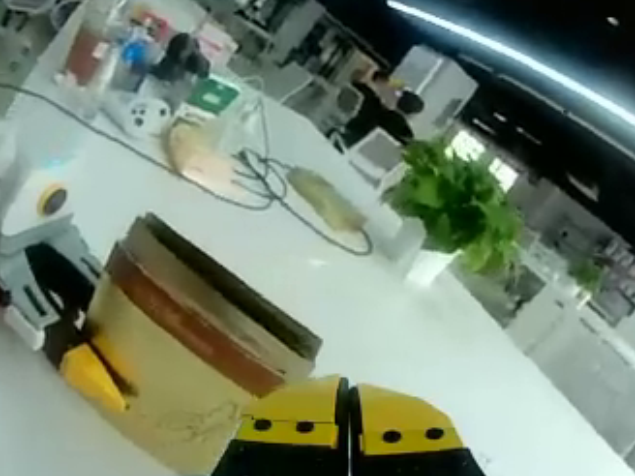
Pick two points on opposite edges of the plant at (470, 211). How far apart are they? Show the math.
Physical size ≈ 27.9 cm
Edges: (404, 178), (518, 235)
Size in the image = √((518 - 404)² + (235 - 178)²) = 127 px
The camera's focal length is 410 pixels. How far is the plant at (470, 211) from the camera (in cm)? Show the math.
Distance = focal length · physical size / size in the image = 410 · 27.9 / 127 = 90.1 cm
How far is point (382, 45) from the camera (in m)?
5.973
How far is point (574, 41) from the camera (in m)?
3.533
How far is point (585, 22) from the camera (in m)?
3.089
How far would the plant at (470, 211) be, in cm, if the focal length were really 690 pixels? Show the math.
Distance = focal length · physical size / size in the image = 690 · 27.9 / 127 = 151.6 cm
